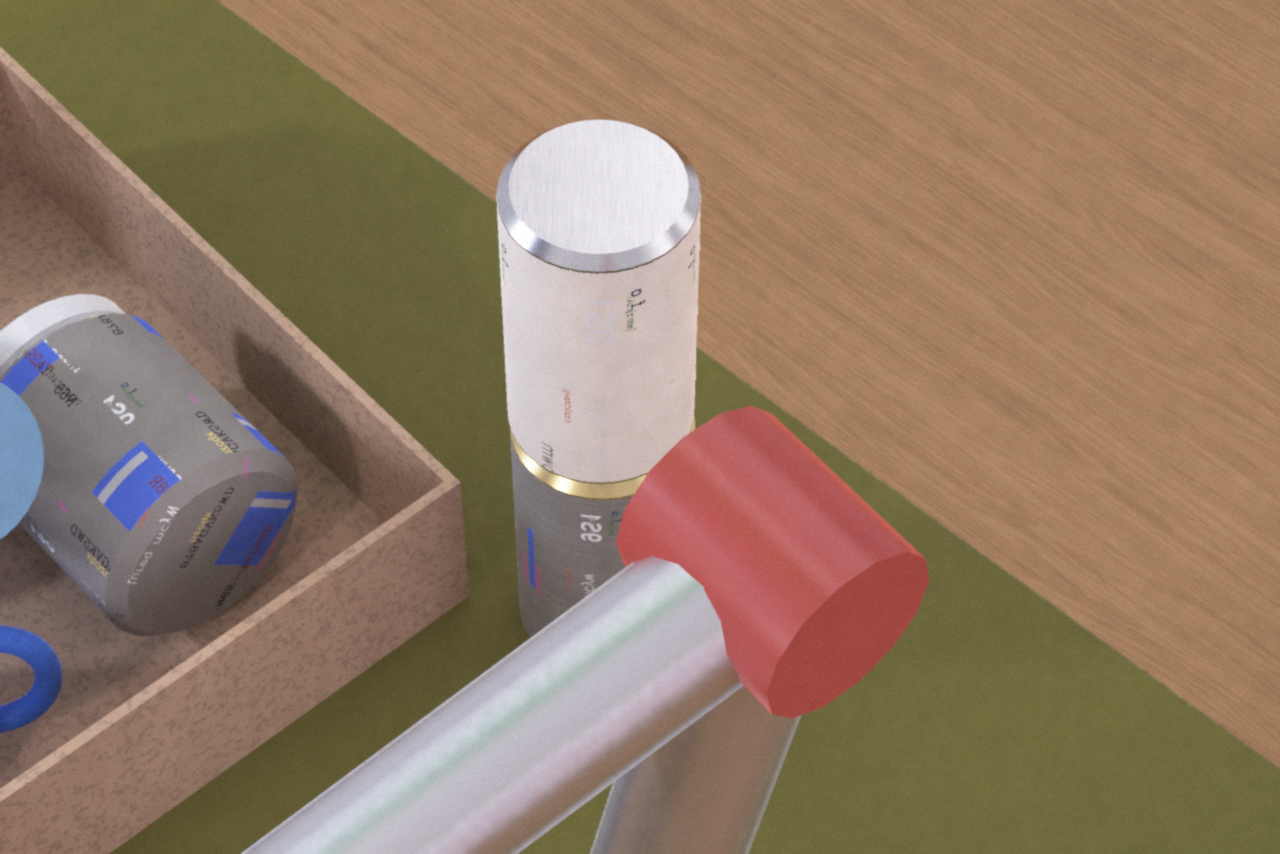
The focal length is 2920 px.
Along the viewing direction, how far away is the jar at x=142, y=468? 106.2 cm
Estimate depth: the can at x=599, y=297. 93.4 cm
Can you tell me which is farther away, point x=42, y=598 or point x=1128, y=363? Point x=1128, y=363
Camera distance of point x=446, y=514? 108.6 cm
